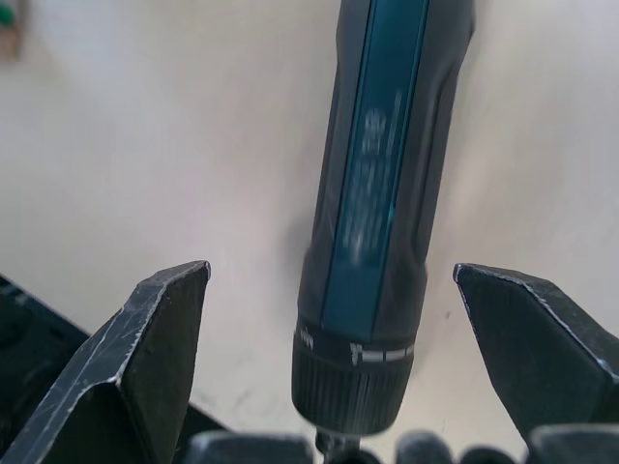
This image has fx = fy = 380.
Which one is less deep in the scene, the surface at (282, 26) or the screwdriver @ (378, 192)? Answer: the screwdriver @ (378, 192)
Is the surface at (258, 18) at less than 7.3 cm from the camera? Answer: no
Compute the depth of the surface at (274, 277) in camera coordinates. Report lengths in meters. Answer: 0.143 m
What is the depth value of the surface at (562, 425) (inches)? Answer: 2.6 in
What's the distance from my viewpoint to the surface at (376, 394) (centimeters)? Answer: 10.5 cm
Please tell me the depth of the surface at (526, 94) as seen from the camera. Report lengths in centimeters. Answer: 12.1 cm
